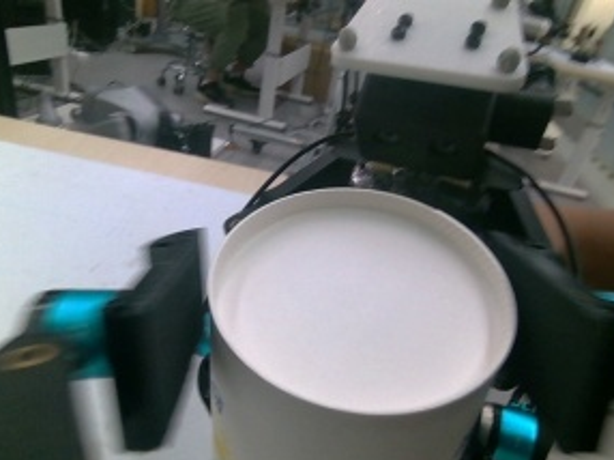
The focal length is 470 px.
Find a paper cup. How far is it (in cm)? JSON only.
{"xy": [361, 297], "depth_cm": 9.2}
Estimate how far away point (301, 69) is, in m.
3.060
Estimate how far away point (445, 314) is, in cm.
8.9
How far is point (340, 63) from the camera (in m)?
0.137
